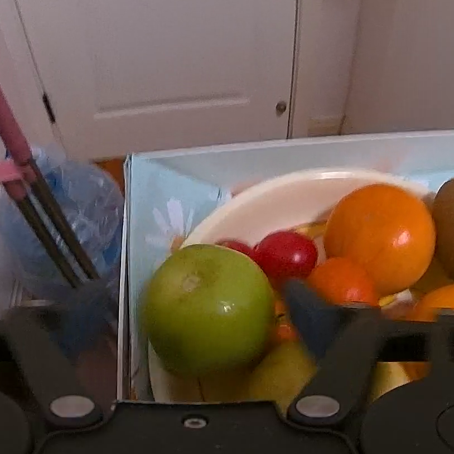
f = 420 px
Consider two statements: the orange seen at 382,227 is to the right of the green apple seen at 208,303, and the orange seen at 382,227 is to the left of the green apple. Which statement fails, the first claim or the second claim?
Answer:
the second claim
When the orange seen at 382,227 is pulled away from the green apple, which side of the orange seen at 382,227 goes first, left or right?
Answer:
right
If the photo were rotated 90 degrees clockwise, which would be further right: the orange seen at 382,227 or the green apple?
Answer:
the orange
